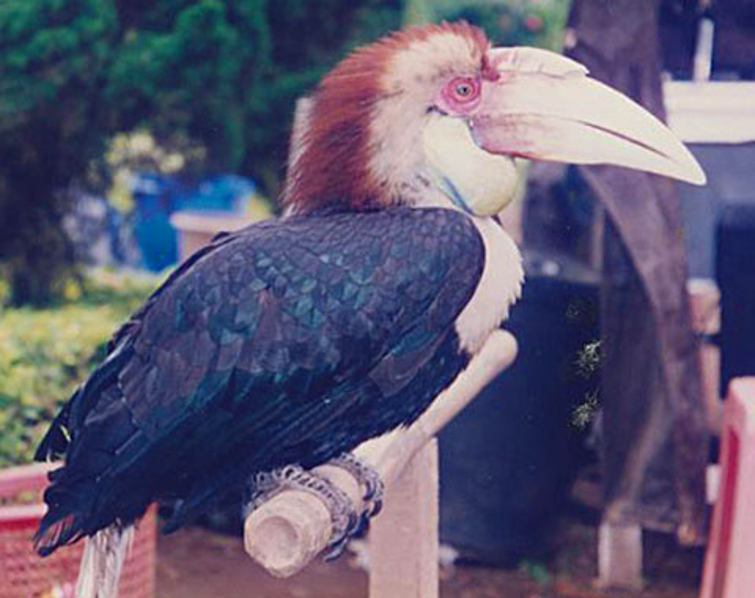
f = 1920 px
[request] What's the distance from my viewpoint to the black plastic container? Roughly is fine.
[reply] 2.7 m.
